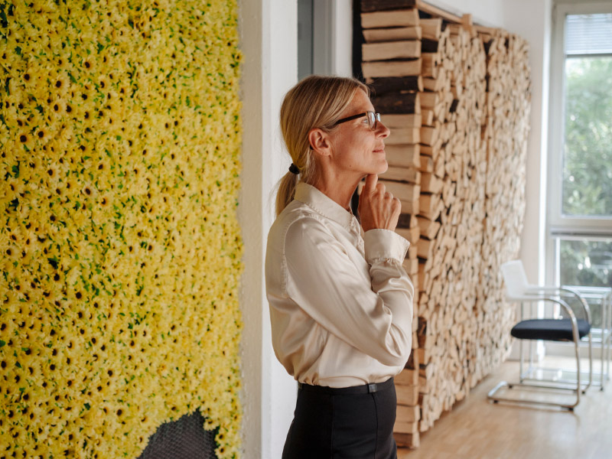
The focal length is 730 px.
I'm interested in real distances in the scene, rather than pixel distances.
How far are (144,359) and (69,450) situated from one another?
34 cm

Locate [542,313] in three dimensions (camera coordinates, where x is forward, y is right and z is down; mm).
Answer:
(5867, 1879, 667)

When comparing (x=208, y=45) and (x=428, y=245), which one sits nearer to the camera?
(x=208, y=45)

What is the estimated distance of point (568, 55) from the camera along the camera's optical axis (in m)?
5.87

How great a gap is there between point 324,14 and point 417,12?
444mm

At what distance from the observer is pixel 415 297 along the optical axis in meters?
3.62

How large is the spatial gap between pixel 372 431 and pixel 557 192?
4909 mm

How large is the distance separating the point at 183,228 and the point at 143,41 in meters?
0.59

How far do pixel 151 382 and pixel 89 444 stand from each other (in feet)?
0.91

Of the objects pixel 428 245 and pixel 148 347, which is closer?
pixel 148 347

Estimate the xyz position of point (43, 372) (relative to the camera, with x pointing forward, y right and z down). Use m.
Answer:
(1.88, -0.67, 0.37)

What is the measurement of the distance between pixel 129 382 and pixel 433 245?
2.03 meters

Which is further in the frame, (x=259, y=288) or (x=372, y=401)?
(x=259, y=288)

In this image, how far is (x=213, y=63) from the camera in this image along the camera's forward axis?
2.50 m

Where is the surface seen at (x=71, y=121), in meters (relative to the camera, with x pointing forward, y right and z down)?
(1.94, -0.62, -0.29)

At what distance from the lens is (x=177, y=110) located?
2329 mm

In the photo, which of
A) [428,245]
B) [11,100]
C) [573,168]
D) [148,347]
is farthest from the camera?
[573,168]

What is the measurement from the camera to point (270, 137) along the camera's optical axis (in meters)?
2.66

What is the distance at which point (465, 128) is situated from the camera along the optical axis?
13.9ft

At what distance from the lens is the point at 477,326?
4.75 metres

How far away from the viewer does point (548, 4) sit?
5696mm

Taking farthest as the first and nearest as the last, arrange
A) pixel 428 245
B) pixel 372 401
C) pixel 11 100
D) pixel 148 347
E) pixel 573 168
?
1. pixel 573 168
2. pixel 428 245
3. pixel 148 347
4. pixel 11 100
5. pixel 372 401

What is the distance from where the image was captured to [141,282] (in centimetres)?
220
